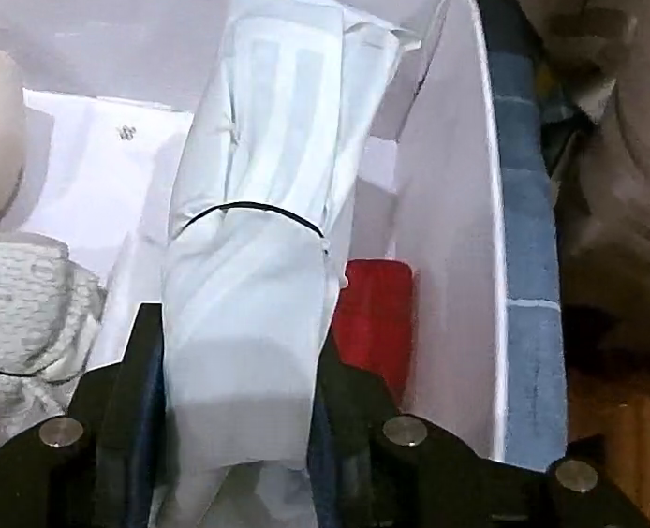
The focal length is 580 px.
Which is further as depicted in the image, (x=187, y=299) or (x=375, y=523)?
(x=187, y=299)

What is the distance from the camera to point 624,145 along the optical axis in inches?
10.19

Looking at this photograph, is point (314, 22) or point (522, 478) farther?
point (314, 22)

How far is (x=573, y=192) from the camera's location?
346mm

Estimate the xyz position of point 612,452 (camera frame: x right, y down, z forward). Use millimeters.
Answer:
(131, 88, 229)

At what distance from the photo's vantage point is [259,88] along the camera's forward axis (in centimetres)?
11.6

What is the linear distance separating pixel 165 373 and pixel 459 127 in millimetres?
132

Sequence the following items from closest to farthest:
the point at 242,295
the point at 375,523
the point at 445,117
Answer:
the point at 375,523
the point at 242,295
the point at 445,117

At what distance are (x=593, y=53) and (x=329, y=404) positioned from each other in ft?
1.180

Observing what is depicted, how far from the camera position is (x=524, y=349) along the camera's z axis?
0.252 m

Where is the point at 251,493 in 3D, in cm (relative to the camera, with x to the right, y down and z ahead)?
(-1.2, 4.2, 9.9)

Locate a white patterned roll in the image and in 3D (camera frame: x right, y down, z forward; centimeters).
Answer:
(21, 315), at (-10.5, 2.1, 18.3)

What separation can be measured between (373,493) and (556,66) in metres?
0.370

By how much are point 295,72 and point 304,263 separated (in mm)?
41

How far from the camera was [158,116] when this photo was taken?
0.280 m

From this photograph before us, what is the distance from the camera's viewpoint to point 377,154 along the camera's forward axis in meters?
0.286

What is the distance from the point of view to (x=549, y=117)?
405 mm

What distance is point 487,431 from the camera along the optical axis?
0.127 meters

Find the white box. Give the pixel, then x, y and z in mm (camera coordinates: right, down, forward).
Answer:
(472, 120), at (48, -44, 176)
